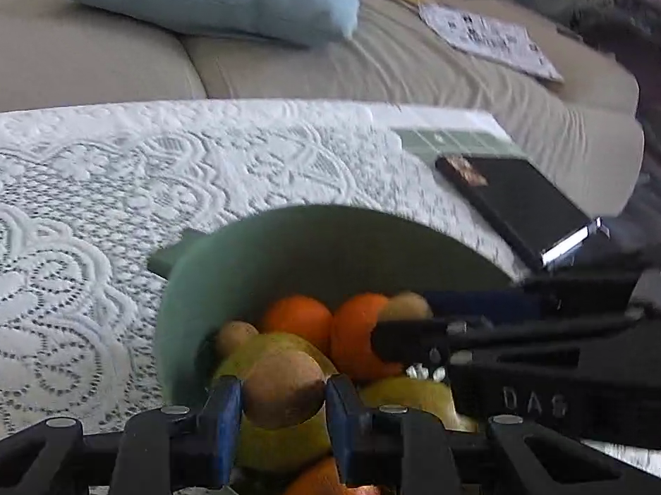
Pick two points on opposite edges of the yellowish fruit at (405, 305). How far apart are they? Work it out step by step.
True size ≈ 1.9 cm
Edges: (383, 307), (428, 305)
Apparent size = sqrt((428 - 383)^2 + (307 - 305)^2) = 45 px
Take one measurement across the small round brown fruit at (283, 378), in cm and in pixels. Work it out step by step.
True size ≈ 2.3 cm
Edges: (283, 350), (283, 427)
Apparent size = 427 - 350 = 77 px
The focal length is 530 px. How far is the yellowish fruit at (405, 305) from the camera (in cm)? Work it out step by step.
Depth = focal length * true size / apparent size = 530 * 1.9 / 45 = 22.4 cm
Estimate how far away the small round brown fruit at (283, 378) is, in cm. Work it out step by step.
Depth = focal length * true size / apparent size = 530 * 2.3 / 77 = 15.8 cm
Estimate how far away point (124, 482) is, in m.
0.074
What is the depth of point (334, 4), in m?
0.662
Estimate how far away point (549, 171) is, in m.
0.887
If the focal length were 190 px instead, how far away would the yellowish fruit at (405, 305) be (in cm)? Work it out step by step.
Depth = focal length * true size / apparent size = 190 * 1.9 / 45 = 8.0 cm
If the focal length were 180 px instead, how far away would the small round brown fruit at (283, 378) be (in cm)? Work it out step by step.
Depth = focal length * true size / apparent size = 180 * 2.3 / 77 = 5.4 cm
